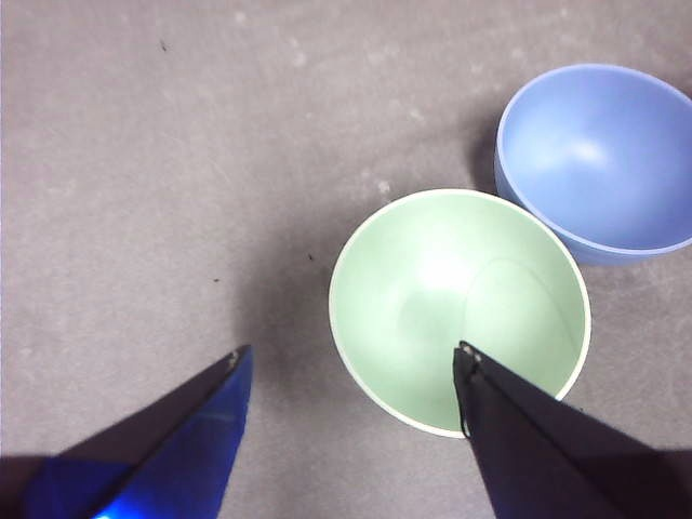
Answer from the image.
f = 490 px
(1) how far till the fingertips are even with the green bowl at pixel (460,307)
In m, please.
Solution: 0.217 meters
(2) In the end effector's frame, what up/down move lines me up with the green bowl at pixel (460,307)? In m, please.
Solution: 0.086 meters down
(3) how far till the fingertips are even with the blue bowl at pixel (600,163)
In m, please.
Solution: 0.289 meters
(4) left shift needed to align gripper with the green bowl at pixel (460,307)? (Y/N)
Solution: N
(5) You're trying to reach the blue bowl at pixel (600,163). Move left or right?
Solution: right
